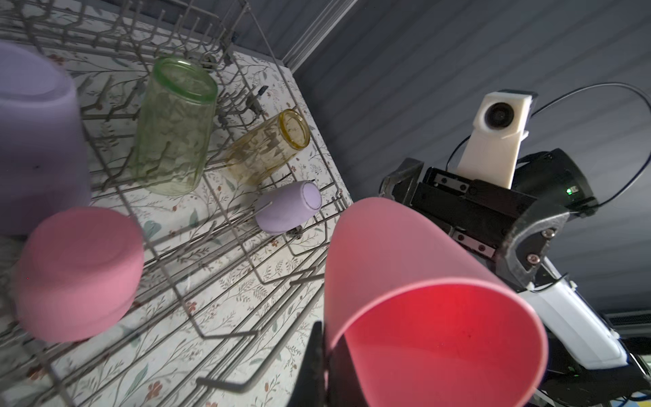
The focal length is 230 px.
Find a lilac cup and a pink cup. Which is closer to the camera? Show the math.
Lilac cup: pixel (295, 199), depth ≈ 35.5 cm
Pink cup: pixel (82, 257), depth ≈ 15.8 cm
Compare the depths: 15.8 < 35.5
Closer to the camera: pink cup
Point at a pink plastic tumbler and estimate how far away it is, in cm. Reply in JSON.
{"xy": [446, 340], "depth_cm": 10.7}
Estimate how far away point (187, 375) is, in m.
0.286
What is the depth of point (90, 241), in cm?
16.5
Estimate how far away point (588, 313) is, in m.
0.301
